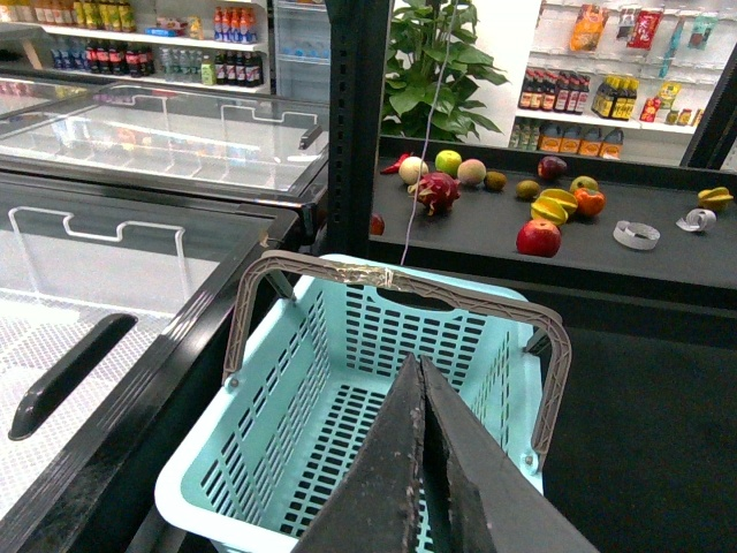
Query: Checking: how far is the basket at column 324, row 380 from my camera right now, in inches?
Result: about 26 inches
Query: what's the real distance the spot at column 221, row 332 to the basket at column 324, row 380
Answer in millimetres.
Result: about 183 millimetres
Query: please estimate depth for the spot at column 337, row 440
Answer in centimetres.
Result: about 60 centimetres
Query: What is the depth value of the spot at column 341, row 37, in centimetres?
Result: about 67 centimetres
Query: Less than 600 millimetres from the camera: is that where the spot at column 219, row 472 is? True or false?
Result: true
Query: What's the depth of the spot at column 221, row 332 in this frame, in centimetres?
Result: about 55 centimetres
